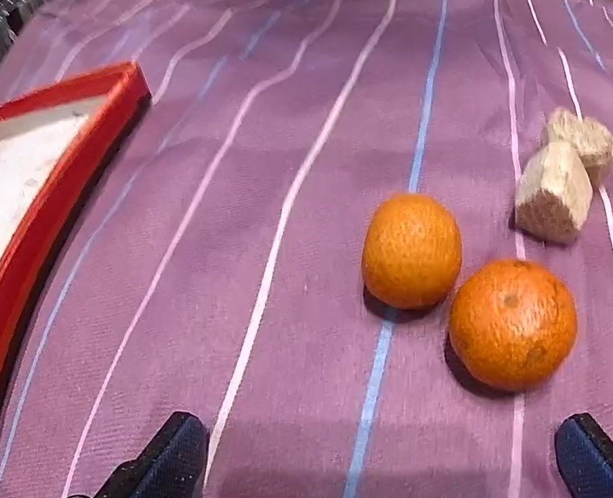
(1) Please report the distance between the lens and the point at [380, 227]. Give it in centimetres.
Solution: 11.5
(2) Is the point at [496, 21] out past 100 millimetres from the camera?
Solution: Yes
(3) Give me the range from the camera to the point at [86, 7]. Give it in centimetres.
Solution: 34.0
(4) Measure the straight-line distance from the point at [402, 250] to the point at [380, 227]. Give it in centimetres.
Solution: 1.0
